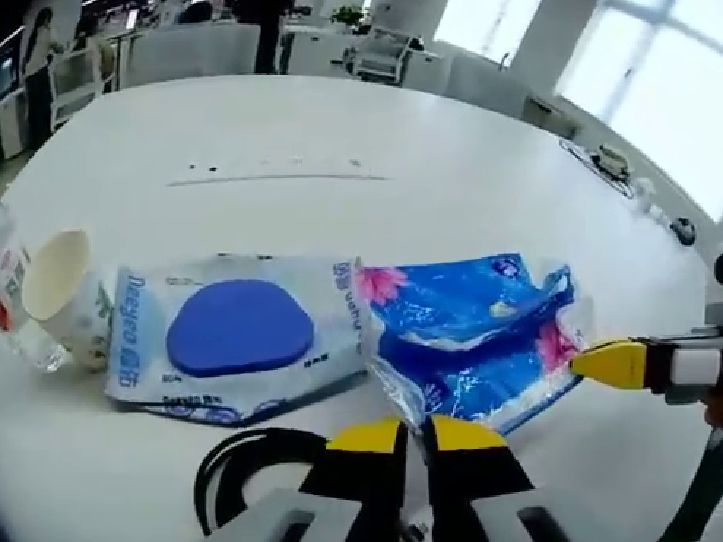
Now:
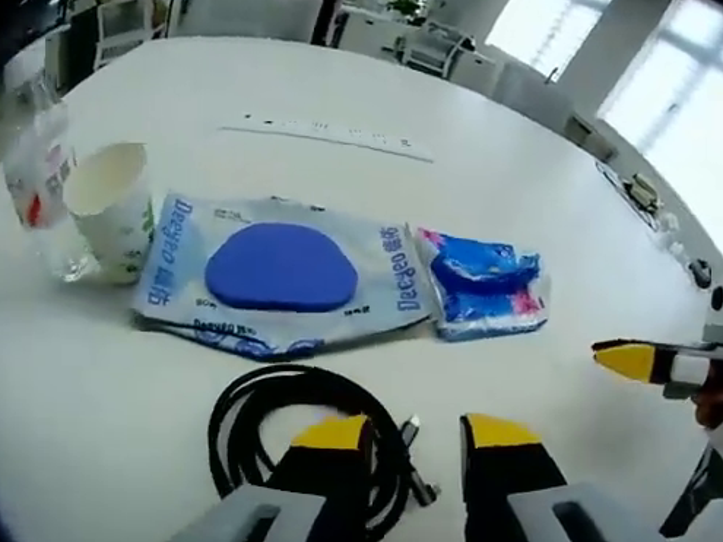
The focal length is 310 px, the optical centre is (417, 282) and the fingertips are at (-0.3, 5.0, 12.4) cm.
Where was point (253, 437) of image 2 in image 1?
[238, 501]
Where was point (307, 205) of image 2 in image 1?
[254, 255]
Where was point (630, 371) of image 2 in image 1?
[617, 380]
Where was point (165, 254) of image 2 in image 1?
[127, 335]
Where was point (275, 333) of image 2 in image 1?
[240, 398]
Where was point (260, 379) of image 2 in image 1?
[233, 446]
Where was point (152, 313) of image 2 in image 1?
[125, 396]
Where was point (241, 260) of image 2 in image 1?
[198, 327]
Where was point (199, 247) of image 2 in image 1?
[157, 321]
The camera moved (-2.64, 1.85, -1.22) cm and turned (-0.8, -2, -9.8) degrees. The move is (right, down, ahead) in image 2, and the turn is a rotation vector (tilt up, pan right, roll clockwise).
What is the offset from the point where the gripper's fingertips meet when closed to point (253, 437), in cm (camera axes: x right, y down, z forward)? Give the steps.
In image 1: (238, 501)
Lens distortion: too large to triangulate
Depth ≈ 13.6 cm
Right of the camera ≈ -8.9 cm
Down from the camera ≈ 8.5 cm
From the fingertips = (right, down, depth) − fingertips = (-8.9, 8.5, 13.6) − (-0.3, 5.0, 12.4) = (-8.6, 3.5, 1.2) cm
Is that point where the fingertips would close? no
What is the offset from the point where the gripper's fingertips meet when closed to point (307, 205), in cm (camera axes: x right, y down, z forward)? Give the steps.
In image 1: (254, 255)
Lens distortion: too large to triangulate
Depth ≈ 24.3 cm
Right of the camera ≈ -9.2 cm
Down from the camera ≈ -6.5 cm
From the fingertips = (right, down, depth) − fingertips = (-9.2, -6.5, 24.3) − (-0.3, 5.0, 12.4) = (-8.9, -11.5, 11.9) cm
Is that point where the fingertips would close? no
